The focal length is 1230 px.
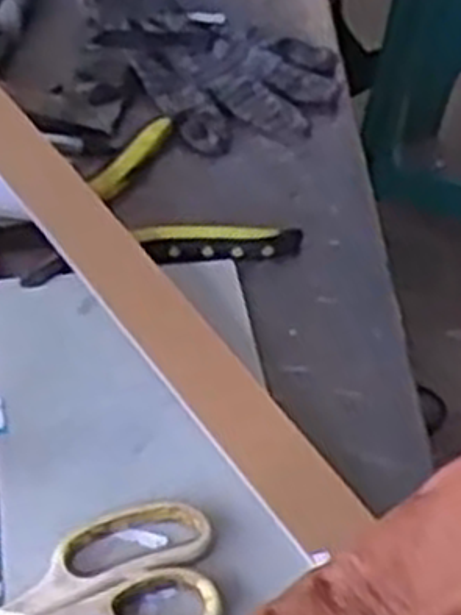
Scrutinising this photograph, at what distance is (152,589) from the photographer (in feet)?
1.73

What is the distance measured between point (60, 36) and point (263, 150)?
0.577ft

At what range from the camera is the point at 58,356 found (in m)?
0.64

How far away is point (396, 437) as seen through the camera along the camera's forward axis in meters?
0.62

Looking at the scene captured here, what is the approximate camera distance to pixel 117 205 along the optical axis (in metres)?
0.72

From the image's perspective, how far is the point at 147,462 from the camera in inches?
23.08

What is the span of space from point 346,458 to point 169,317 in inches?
4.71

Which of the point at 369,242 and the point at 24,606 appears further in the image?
the point at 369,242

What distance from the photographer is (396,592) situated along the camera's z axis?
352mm

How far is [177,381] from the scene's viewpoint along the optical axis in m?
0.62

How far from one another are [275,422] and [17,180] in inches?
8.83

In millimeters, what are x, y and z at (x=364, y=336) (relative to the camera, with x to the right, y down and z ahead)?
(71, 16, 661)

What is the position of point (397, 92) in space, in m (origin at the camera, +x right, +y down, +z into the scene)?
(0.250, -0.319, 1.921)

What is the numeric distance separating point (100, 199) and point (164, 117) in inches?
3.57

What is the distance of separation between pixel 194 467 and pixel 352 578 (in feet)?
0.77

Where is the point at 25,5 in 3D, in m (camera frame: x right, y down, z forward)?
(-0.141, -0.205, 0.867)

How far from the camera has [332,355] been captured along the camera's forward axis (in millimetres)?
650

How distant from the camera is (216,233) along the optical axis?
0.71 meters

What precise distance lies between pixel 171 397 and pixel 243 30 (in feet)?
1.13
